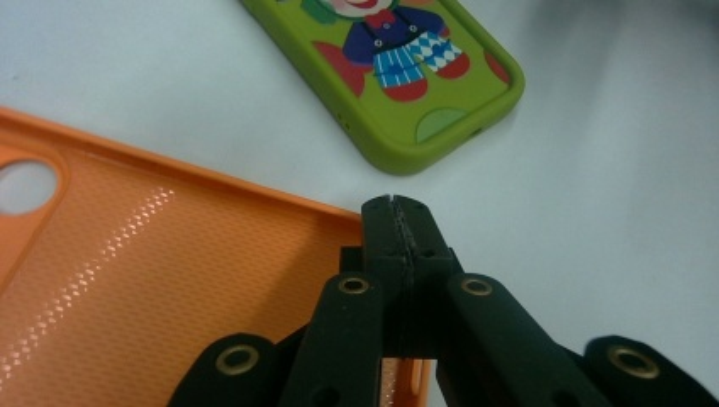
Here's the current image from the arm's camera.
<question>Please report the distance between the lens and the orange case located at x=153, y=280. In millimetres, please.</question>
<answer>Somewhere near 97 millimetres.</answer>
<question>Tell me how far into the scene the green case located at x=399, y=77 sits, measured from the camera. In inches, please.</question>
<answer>I'd say 5.2 inches.</answer>
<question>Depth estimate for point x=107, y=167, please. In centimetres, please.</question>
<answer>Close to 10.6 centimetres.</answer>
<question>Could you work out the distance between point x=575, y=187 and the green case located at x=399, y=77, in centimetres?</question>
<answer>Approximately 8.3 centimetres.</answer>
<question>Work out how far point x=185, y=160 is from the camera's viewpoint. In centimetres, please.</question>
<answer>That's 11.4 centimetres.</answer>
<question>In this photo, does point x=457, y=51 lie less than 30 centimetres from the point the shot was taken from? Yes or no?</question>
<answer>Yes</answer>
